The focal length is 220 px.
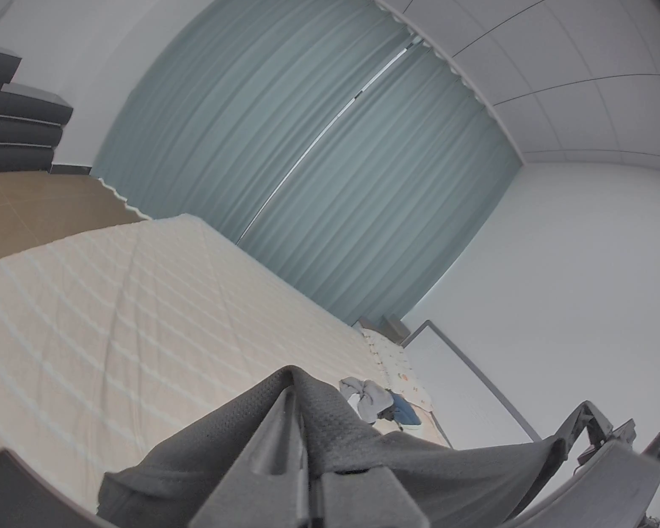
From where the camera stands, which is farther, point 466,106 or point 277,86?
point 466,106

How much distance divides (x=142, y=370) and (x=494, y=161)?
2.863 metres

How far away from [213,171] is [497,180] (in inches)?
104.68

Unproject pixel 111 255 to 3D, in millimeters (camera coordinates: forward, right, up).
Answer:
(483, -668, 37)

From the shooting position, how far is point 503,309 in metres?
1.341

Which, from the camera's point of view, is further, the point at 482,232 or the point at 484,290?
the point at 482,232

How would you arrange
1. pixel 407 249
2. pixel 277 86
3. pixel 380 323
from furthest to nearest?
pixel 380 323 > pixel 407 249 > pixel 277 86

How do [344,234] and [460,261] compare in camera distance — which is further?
[460,261]

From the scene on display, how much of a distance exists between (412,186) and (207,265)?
1685mm

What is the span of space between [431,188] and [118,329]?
7.158ft

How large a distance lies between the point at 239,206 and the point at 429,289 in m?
1.908

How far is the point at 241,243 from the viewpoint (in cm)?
169.3

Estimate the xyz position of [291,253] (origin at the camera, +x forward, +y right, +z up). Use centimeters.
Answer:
(178.8, -31.9, 8.7)

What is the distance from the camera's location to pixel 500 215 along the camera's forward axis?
1.860 m

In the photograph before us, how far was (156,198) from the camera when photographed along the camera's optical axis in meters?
1.468

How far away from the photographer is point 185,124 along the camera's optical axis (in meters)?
1.358

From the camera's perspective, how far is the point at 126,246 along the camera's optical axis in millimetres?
569

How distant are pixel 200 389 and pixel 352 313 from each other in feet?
5.630

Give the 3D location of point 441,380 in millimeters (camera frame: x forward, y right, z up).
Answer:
(1351, 805, -803)

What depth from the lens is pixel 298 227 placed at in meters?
1.739

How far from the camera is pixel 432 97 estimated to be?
1602 millimetres

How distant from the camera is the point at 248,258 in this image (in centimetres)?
137.6

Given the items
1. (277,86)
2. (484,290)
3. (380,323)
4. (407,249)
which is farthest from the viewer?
(380,323)
